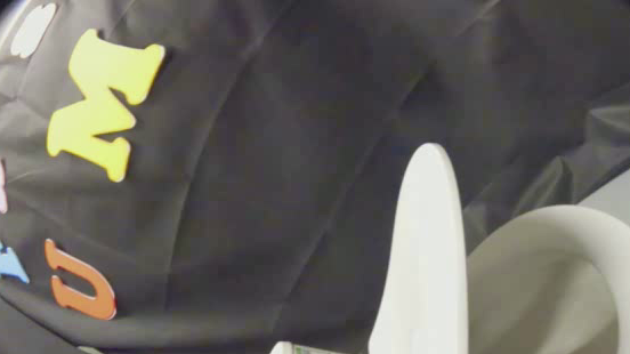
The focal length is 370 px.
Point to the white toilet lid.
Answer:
(419, 292)

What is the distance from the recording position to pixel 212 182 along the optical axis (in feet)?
3.051

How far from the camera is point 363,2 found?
0.733 meters

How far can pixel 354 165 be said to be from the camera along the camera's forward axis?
908 millimetres

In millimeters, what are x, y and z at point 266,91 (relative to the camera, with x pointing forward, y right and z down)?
(833, -128, -224)

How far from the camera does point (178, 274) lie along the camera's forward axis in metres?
1.058

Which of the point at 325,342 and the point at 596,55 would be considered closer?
the point at 596,55

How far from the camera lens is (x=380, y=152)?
35.15 inches

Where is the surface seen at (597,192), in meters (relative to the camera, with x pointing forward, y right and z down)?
(0.751, 0.719, 0.017)

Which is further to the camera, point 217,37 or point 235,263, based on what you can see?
point 235,263

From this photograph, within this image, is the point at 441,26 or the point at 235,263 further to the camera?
the point at 235,263

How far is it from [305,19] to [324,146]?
353 mm

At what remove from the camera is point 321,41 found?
0.779 m

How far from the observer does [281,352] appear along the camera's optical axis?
20.91 inches

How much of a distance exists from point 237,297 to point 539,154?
101.7 cm

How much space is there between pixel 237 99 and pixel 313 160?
25.8 centimetres

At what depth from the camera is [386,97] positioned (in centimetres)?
83.3

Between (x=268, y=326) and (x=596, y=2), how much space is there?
4.555 feet
